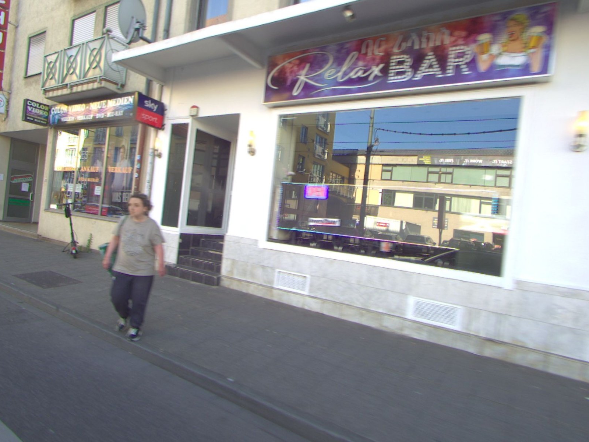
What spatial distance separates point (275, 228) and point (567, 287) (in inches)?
159

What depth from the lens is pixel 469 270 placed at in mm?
4515

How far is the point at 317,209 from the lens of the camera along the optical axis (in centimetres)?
576

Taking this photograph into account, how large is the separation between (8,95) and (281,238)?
39.7 ft

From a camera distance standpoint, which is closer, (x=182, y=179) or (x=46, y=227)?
(x=182, y=179)

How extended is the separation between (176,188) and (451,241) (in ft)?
17.4

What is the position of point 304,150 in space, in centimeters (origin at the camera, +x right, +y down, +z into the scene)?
(30, -208, 1125)

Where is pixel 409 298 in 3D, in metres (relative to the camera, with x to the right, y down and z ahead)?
(1.54, 1.00, 4.85)

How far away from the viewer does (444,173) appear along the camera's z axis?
1138cm

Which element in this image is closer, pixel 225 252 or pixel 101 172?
pixel 225 252

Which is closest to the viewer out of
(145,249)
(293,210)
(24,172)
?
(145,249)

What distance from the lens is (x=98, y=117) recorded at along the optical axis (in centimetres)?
889

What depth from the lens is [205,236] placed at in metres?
7.90

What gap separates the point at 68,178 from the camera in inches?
417

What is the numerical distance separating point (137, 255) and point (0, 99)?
1211 cm

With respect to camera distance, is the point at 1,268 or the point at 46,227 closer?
the point at 1,268

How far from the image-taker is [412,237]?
4.95 m

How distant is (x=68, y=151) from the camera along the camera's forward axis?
1075 cm

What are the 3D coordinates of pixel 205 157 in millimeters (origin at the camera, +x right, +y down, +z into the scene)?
(-1910, -1296, 7785)

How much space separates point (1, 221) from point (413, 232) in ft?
48.9

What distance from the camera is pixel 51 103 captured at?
10.6m

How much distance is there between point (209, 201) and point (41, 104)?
23.3ft

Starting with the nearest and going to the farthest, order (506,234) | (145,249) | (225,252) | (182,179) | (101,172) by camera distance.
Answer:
(145,249) → (506,234) → (225,252) → (182,179) → (101,172)
